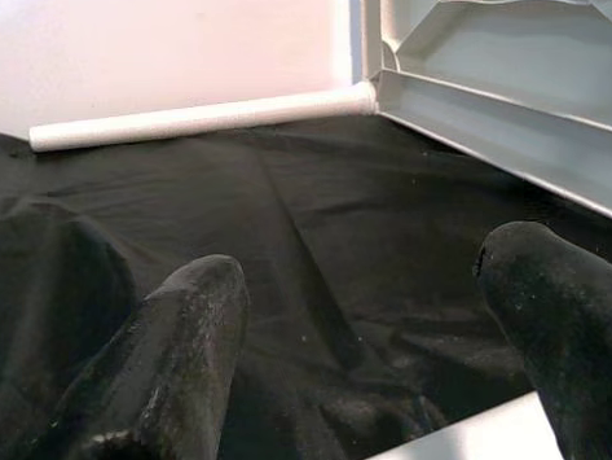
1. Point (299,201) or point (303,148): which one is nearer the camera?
point (299,201)
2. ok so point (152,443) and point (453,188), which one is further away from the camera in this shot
point (453,188)
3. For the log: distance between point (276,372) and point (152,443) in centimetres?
19.1
